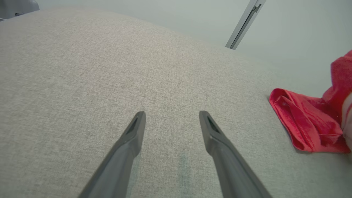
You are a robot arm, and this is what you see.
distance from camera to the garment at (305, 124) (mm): 185
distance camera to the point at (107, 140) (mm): 123
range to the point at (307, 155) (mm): 176
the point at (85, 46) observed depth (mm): 194
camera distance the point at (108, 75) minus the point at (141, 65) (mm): -30
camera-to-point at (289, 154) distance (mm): 169
